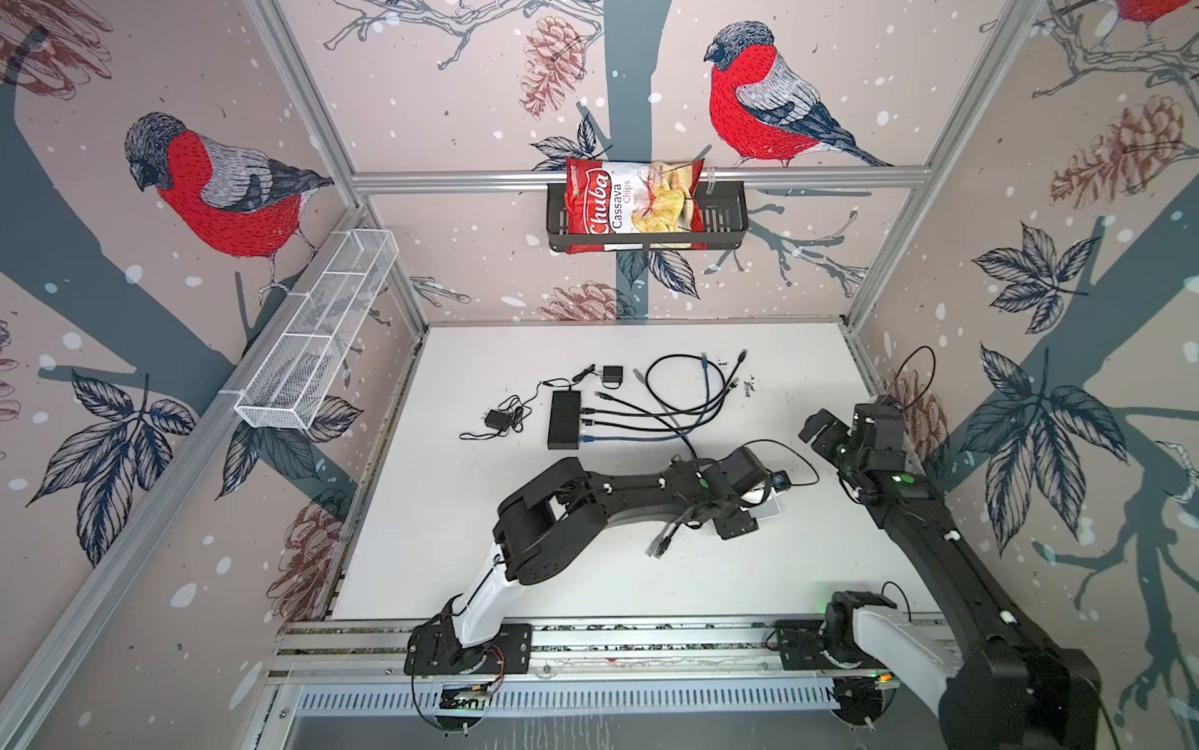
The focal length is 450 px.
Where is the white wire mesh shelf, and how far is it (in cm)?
(318, 327), 80.8 cm
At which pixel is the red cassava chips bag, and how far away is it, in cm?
(600, 196), 90.7 cm
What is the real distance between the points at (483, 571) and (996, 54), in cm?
116.8
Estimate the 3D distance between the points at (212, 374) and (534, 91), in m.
0.719
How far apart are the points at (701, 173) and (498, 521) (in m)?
0.746
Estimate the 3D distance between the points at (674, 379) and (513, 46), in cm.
76.1
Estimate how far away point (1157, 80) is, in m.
0.562
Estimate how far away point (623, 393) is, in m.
1.097
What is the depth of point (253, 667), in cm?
70.1
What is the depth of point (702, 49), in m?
0.825
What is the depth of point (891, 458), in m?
0.634
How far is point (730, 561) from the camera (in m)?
0.841
